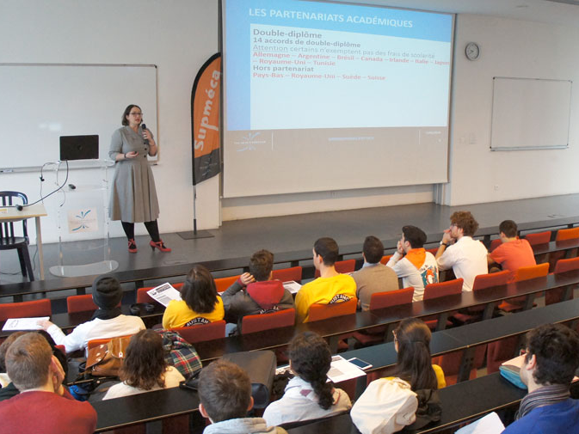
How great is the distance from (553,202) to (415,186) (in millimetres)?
2820

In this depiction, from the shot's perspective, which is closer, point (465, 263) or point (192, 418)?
point (192, 418)

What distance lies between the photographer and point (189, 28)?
702cm

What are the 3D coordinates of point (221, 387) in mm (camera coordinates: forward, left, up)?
(1741, 223, -559)

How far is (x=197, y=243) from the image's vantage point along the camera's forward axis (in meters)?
6.83

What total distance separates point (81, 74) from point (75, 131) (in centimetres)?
70

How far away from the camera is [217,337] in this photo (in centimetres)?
316

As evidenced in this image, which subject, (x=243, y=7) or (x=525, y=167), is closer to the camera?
(x=243, y=7)

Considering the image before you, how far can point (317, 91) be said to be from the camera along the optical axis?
827 cm

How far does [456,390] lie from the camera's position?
92.0 inches

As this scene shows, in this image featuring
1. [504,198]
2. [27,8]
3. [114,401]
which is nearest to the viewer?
[114,401]

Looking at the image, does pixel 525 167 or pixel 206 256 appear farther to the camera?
pixel 525 167

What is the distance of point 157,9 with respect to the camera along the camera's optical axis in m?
6.81

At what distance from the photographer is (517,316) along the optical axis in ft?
11.0

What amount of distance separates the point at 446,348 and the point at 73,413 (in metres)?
1.87

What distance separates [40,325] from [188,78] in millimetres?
4708

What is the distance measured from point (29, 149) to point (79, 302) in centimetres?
349

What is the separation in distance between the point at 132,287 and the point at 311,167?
4.01 metres

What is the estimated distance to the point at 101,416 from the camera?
6.97 feet

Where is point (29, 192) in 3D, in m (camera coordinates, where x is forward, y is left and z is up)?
(6.49, 3.18, 0.29)

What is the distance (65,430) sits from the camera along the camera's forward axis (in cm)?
179

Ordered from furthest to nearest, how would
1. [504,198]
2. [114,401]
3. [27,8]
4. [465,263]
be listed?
[504,198]
[27,8]
[465,263]
[114,401]

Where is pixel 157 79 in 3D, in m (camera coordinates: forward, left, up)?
(6.95, 1.72, 1.80)
